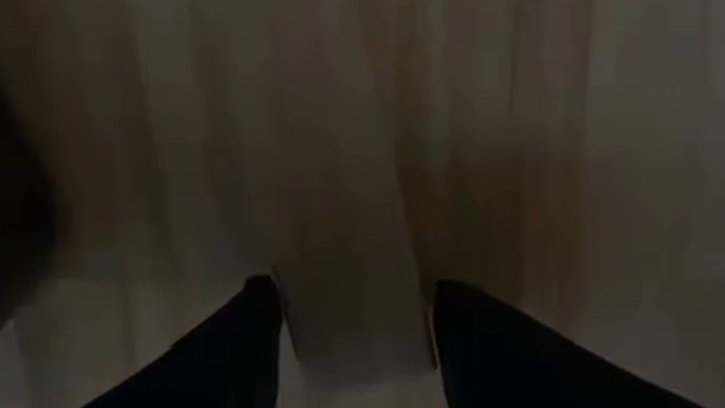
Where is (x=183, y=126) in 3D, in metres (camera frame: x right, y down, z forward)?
(-0.033, -0.014, 0.099)

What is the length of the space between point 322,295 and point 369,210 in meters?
0.019

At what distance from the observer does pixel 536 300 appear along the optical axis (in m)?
0.110

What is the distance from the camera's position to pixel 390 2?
0.096m

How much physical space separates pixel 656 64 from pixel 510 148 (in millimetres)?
28

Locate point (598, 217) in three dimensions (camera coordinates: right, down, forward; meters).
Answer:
(0.043, 0.003, 0.107)

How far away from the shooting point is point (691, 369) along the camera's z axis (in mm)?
115

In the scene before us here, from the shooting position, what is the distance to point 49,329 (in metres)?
0.109

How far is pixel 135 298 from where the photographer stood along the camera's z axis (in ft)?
0.353

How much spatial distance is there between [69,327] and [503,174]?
9.1 centimetres

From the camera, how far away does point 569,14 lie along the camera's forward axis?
9.8 cm

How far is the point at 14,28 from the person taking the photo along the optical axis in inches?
3.70

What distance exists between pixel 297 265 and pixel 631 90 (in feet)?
0.221

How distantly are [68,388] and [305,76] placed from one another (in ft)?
0.268

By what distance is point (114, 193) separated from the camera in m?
0.102

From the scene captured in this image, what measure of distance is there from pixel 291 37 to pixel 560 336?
2.52 inches

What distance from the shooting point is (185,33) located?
96 mm

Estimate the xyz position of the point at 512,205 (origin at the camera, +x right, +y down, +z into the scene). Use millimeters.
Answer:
(27, 0, 105)
